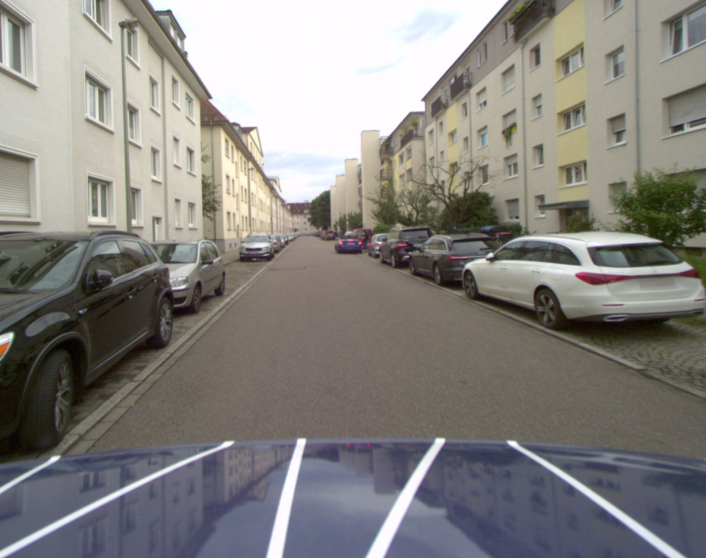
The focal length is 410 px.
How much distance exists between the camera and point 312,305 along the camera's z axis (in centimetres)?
937

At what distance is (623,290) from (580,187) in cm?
1671

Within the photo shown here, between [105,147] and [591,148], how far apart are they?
20073 mm

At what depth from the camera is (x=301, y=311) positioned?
8785 millimetres

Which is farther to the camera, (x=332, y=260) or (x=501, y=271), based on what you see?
(x=332, y=260)

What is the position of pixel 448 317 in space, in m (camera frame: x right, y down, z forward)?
(1.82, 0.72, 8.55)

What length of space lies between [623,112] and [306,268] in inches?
573

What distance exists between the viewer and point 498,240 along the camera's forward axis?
60.7 feet

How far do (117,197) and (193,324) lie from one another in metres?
8.01

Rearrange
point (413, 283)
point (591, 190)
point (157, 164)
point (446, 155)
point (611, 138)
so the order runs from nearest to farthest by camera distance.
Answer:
point (413, 283)
point (157, 164)
point (611, 138)
point (591, 190)
point (446, 155)

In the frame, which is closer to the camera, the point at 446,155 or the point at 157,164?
the point at 157,164

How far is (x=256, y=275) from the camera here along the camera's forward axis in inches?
635

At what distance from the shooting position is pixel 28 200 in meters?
8.30

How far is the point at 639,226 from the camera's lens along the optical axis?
1266 centimetres

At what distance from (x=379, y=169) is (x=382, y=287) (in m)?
50.4

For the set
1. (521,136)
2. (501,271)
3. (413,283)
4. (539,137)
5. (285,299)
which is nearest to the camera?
(501,271)

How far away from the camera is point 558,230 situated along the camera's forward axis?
883 inches

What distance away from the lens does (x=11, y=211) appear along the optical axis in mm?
7827

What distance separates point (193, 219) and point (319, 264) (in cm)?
830

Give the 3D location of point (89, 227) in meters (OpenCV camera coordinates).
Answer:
(-7.63, -1.44, 10.89)

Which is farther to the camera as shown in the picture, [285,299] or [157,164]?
[157,164]

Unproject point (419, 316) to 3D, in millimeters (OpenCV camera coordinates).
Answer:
(1257, 708, 8560)

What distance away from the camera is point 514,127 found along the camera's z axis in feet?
83.6
